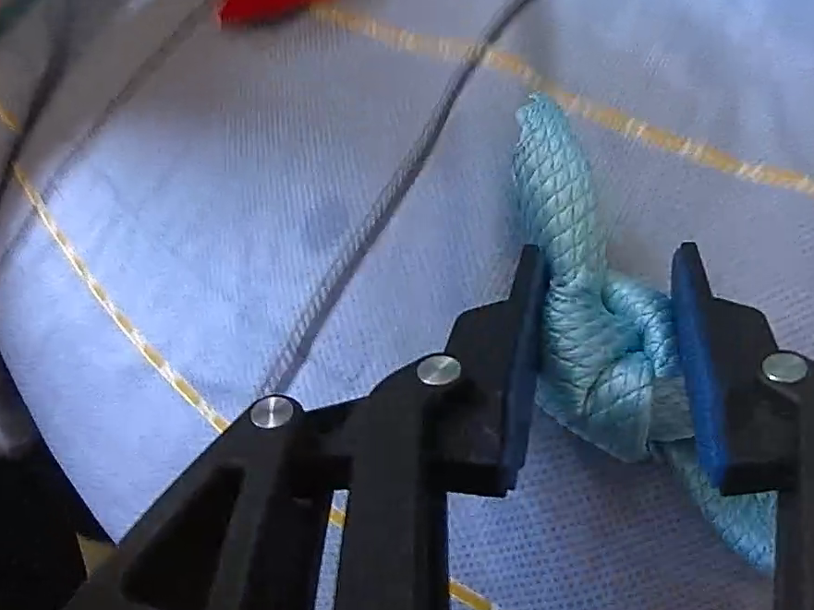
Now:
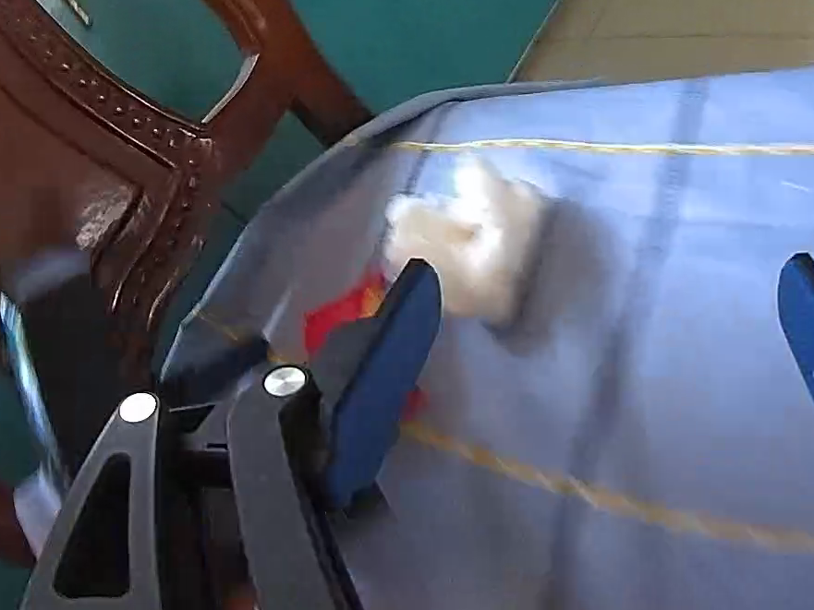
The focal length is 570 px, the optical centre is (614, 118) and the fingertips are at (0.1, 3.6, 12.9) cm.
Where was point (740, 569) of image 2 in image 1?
[619, 155]
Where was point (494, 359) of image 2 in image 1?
out of view
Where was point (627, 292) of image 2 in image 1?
out of view
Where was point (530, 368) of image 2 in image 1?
out of view
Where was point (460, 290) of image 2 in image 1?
out of view
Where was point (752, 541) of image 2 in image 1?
[635, 134]
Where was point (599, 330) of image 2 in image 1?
out of view
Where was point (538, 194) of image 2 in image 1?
out of view
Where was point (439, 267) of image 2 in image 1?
out of view
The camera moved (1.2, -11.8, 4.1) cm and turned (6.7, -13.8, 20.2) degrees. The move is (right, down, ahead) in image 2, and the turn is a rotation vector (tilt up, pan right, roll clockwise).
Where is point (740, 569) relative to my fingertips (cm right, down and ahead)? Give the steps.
Same point in image 1: (619, 155)
Lens distortion: too large to triangulate
Depth by eye: about 13.3 cm
Right of the camera: about 3.9 cm
Down from the camera: about 14.1 cm
From the fingertips = (right, down, depth) - fingertips = (3.9, 14.1, 13.3) - (0.1, 3.6, 12.9) = (3.8, 10.5, 0.4) cm
Would the fingertips close on that exact spot? no
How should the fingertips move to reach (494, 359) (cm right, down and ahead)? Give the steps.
Same point in image 1: out of view, so can't triangulate
Depth by eye: about 22.1 cm
Right of the camera: about -5.1 cm
Down from the camera: about 10.2 cm
From the fingertips = (right, down, depth) - fingertips = (-5.1, 10.2, 22.1) - (0.1, 3.6, 12.9) = (-5.2, 6.6, 9.2) cm
Would the fingertips close on that exact spot? no
